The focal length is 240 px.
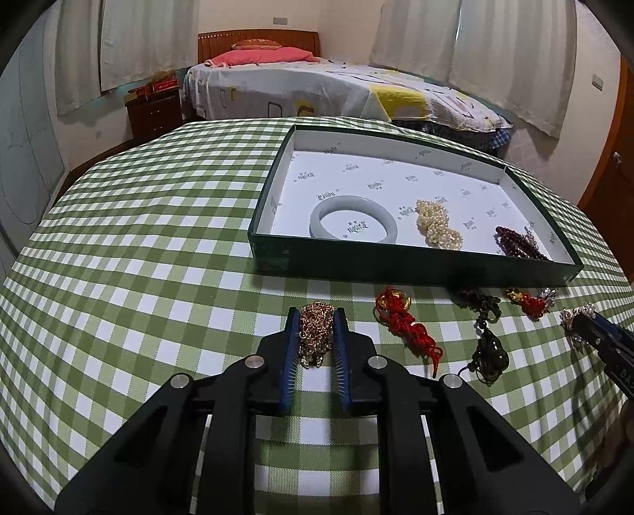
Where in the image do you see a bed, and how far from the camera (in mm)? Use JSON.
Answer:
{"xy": [317, 87], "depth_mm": 553}

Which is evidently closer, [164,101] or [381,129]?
[381,129]

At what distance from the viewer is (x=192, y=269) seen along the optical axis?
0.514 feet

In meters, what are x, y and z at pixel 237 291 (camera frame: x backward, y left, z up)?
(-0.149, 0.051, -0.023)

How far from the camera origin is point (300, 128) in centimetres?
27.8

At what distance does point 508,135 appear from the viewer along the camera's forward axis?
3.638 feet

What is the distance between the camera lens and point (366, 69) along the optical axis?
4.173 ft

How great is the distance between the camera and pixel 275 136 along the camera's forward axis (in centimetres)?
33.1

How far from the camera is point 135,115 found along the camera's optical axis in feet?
4.090

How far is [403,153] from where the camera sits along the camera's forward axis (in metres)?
0.290

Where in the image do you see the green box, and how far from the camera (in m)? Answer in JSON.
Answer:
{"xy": [416, 269], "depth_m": 0.148}

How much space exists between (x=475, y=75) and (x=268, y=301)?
1916 mm

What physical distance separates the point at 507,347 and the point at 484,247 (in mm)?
104

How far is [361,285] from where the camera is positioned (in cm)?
15.9

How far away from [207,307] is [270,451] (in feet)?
0.301

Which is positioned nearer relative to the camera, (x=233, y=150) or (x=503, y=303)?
(x=503, y=303)

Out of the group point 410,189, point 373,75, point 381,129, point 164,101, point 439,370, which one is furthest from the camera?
point 164,101

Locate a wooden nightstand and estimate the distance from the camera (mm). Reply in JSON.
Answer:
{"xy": [155, 111], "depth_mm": 1342}

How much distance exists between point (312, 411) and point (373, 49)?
2448 mm

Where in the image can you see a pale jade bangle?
(352, 218)

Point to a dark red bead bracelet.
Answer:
[519,244]

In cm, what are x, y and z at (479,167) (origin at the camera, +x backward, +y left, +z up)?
(-28.9, -24.1, 13.2)

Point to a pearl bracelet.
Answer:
(438,223)
